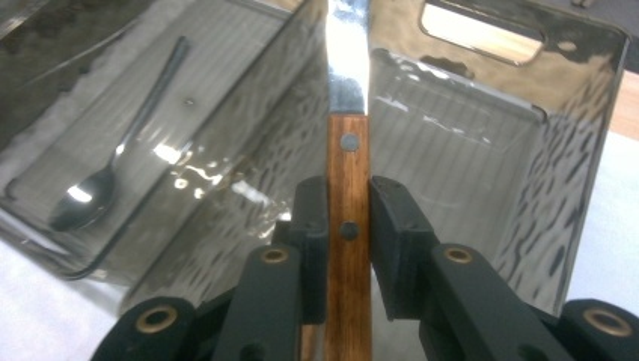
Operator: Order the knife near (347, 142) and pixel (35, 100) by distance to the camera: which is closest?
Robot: knife near (347, 142)
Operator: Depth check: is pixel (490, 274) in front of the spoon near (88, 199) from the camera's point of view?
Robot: Yes.
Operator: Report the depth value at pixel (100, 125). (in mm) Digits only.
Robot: 258
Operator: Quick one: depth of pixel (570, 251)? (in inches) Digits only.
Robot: 5.5
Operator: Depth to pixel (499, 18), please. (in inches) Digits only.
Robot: 8.6
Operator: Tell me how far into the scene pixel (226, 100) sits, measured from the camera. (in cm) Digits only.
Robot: 17.4
